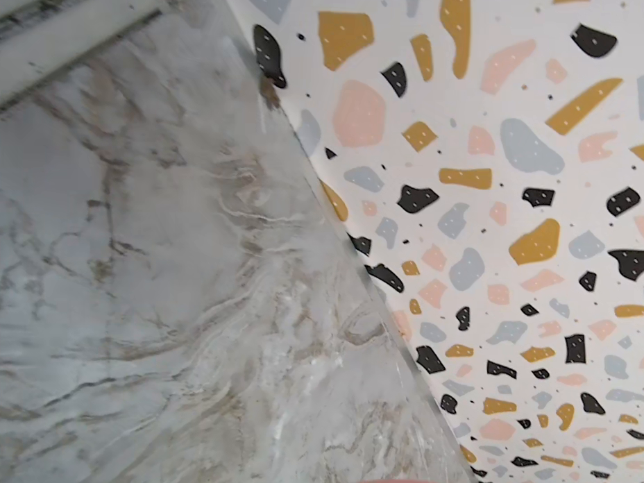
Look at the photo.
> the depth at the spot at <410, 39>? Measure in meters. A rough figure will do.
0.37
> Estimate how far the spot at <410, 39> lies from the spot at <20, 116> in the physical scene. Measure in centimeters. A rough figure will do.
25
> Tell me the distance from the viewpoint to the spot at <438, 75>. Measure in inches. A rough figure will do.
15
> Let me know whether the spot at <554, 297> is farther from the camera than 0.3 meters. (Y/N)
Y
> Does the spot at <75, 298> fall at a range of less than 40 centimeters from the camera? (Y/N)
Y
